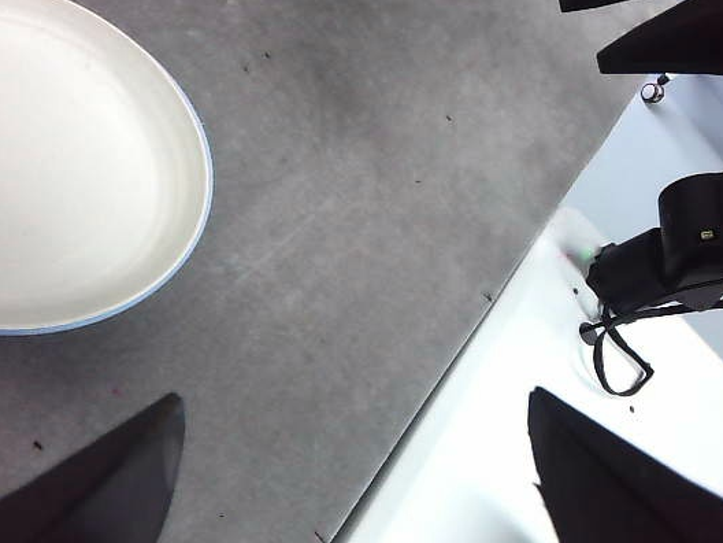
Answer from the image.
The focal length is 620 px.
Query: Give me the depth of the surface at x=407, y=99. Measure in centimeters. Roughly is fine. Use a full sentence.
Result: In camera coordinates, the surface at x=407, y=99 has a depth of 51 cm.
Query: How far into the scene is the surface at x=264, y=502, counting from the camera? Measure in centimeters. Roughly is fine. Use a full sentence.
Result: Measured from the camera, the surface at x=264, y=502 is 35 cm away.
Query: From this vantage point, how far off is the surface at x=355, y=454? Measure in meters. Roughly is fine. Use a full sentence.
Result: The distance between the lens and the surface at x=355, y=454 is 0.38 m.
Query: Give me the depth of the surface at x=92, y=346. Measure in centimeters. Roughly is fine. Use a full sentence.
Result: The surface at x=92, y=346 is at a depth of 33 cm.
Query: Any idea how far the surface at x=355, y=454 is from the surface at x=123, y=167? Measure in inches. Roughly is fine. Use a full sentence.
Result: As the crow flies, the surface at x=355, y=454 to the surface at x=123, y=167 is 8 in.
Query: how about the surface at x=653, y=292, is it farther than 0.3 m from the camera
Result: Yes.
